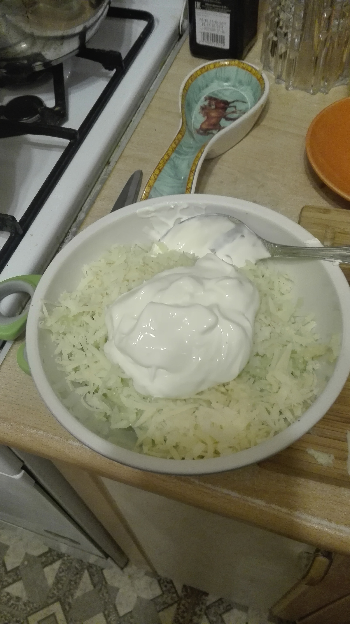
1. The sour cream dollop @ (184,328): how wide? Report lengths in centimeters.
Looks like 10.5 centimeters.
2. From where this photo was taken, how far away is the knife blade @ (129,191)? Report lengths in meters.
Depth: 0.499 meters.
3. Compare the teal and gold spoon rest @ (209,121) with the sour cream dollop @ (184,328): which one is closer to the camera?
the sour cream dollop
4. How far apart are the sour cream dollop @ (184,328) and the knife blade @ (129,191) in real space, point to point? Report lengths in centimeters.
17.1 centimeters
